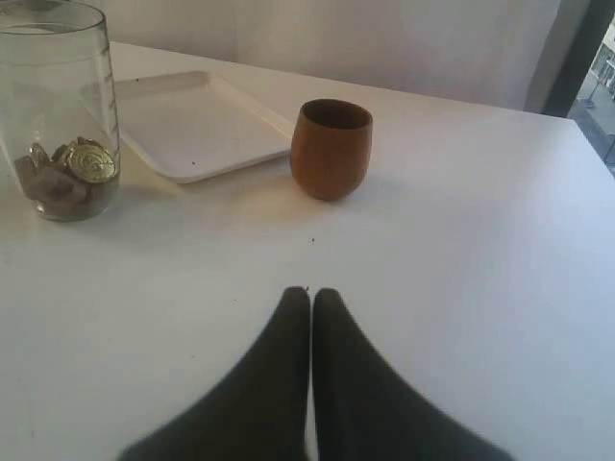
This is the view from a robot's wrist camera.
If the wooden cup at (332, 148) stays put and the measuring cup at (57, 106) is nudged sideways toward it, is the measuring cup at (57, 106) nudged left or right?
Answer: Right
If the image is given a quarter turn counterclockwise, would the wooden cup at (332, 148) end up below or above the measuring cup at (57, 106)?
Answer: Above
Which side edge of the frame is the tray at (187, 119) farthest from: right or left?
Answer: Right
